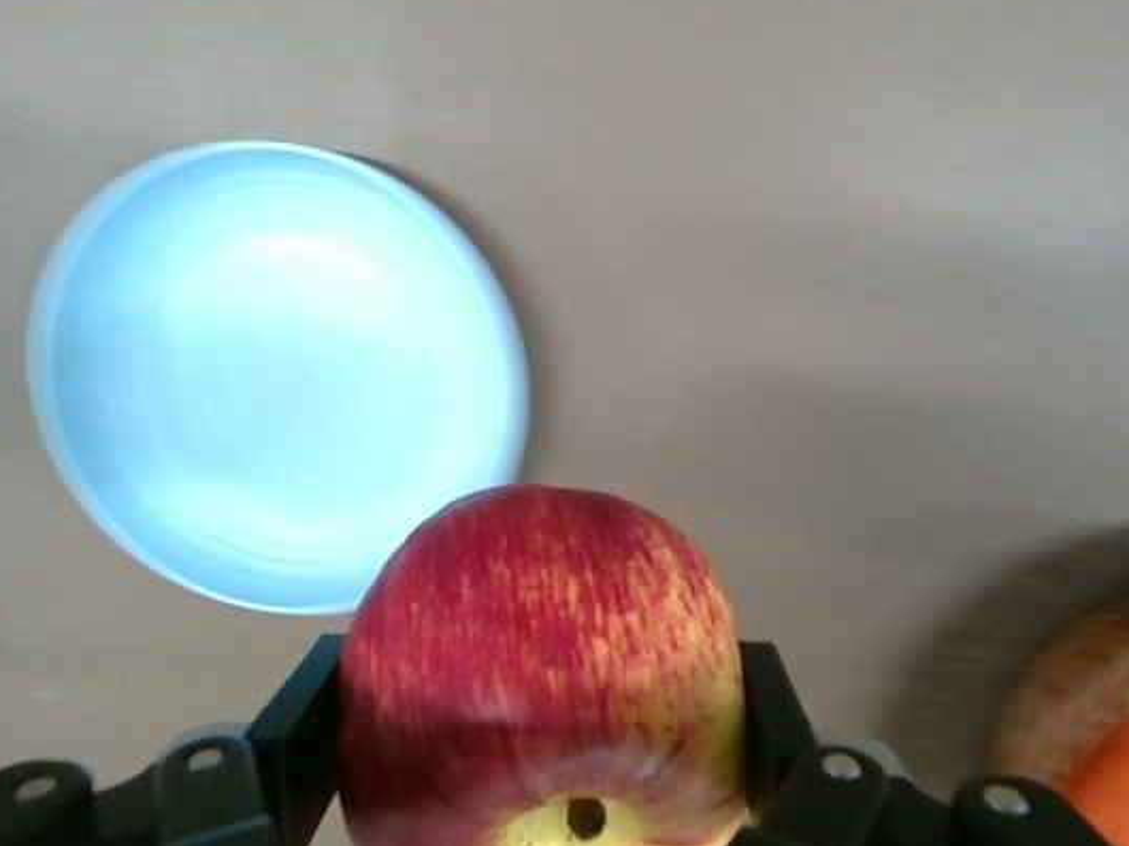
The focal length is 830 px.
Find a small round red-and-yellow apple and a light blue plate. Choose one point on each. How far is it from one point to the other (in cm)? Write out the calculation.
Small round red-and-yellow apple: at (542, 678), depth: about 11.6 cm
Light blue plate: at (277, 361), depth: about 35.5 cm
Difference in the image plane: about 14.1 cm
Depth difference = 35.5 - 11.6 = 23.9 cm
Total distance = sqrt(difference in the image plane^2 + depth difference^2) = sqrt(14.1^2 + 23.9^2) = 27.7 cm
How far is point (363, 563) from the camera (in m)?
0.36
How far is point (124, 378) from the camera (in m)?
0.35
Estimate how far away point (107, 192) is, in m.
0.34
